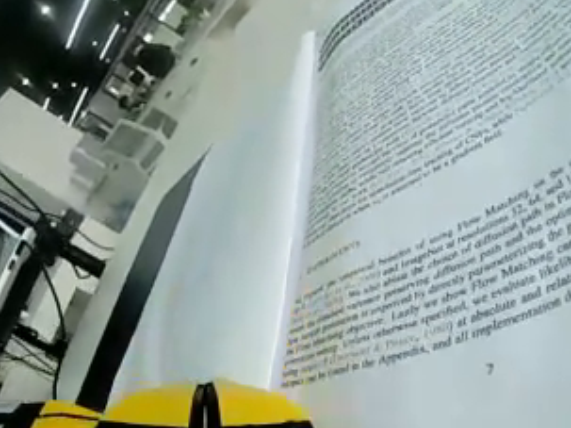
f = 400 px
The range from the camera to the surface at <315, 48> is 273 millimetres.
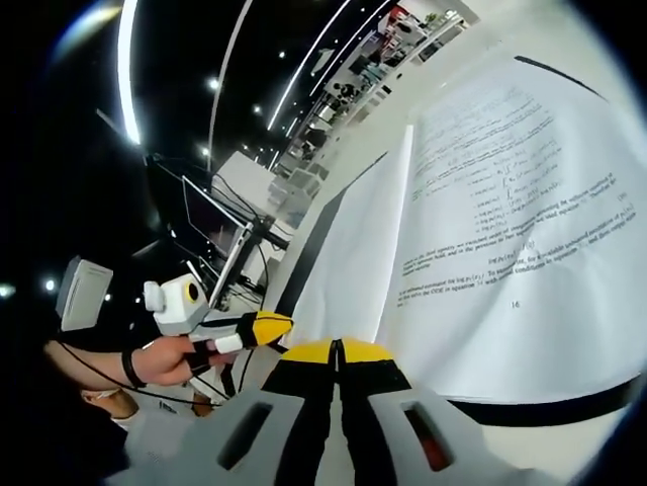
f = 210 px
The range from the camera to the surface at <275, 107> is 4274 millimetres.
